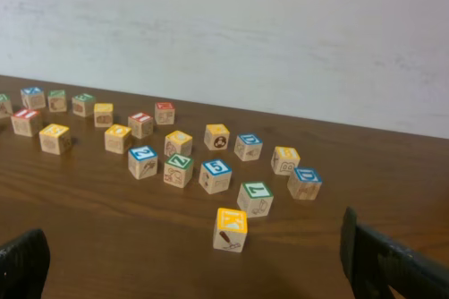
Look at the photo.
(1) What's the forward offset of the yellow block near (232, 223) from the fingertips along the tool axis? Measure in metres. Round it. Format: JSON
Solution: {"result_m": 0.16}
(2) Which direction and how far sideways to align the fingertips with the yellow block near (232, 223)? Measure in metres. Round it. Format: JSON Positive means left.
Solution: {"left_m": -0.04}
